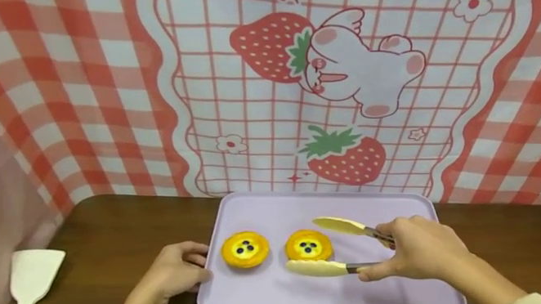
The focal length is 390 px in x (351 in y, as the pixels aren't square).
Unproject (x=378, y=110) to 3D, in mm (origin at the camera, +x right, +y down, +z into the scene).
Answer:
(156, -66, 563)

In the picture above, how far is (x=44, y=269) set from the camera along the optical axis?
0.575m

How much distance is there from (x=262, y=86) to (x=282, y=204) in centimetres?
27.7

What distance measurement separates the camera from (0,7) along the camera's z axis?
1.643 feet

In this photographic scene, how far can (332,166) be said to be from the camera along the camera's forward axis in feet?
2.163

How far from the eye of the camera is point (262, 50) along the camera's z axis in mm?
514

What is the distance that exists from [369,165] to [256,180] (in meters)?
0.199

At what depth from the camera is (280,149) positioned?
0.639 m

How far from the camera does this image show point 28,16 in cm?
50.7

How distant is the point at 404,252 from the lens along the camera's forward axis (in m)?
0.443

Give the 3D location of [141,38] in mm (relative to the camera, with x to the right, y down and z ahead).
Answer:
(-156, -153, 509)

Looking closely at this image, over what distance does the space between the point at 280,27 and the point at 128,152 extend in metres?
0.344

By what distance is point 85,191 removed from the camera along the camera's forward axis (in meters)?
0.731

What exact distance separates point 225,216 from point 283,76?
0.298 metres

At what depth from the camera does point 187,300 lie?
1.810ft

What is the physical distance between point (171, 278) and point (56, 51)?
35.1cm

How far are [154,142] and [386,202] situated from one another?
16.30 inches

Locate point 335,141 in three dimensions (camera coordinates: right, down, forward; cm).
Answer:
(10.4, -1.8, 61.7)
